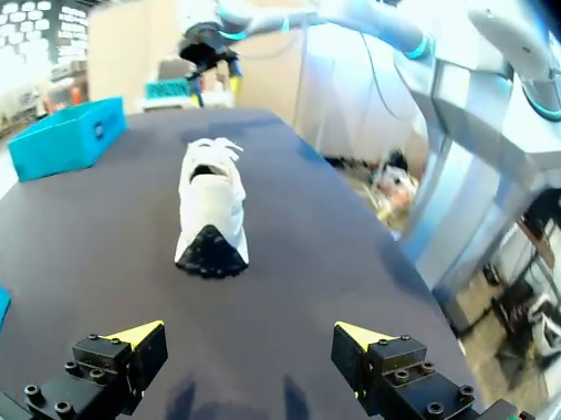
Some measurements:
Operator: Measured from the camera, is the shoe located at (210, 203) farther than the spot at pixel (247, 153)? (Y/N)
Robot: N
Operator: Measured from the camera, is the spot at pixel (352, 240) farther than the spot at pixel (276, 326)? (Y/N)
Robot: Y
Operator: Measured from the camera, is the spot at pixel (432, 286) farther than the spot at pixel (176, 251)? (Y/N)
Robot: Y
